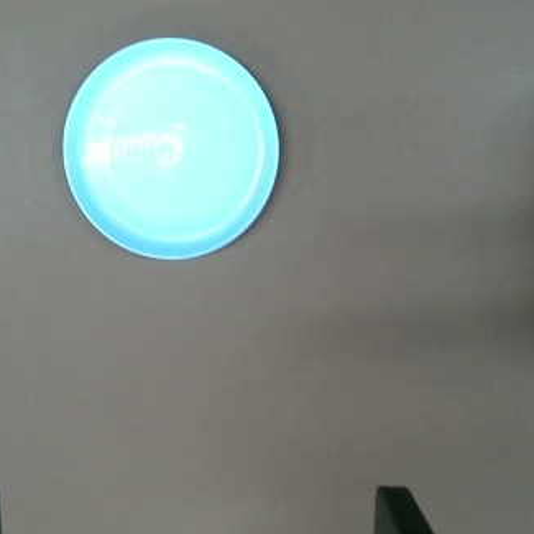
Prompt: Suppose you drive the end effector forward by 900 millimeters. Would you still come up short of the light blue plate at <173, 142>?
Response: nope

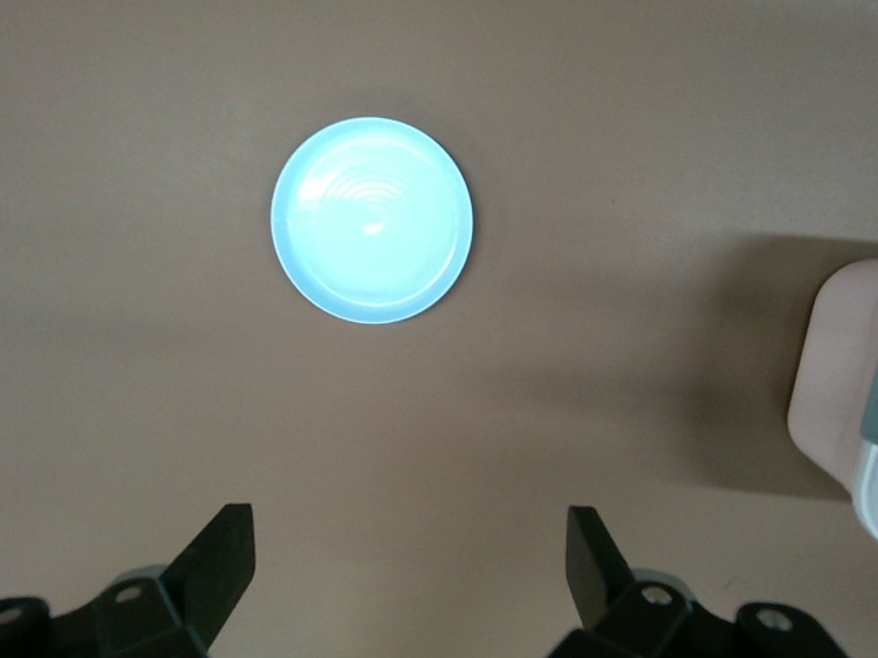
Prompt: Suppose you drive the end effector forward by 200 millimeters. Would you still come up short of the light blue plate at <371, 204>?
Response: yep

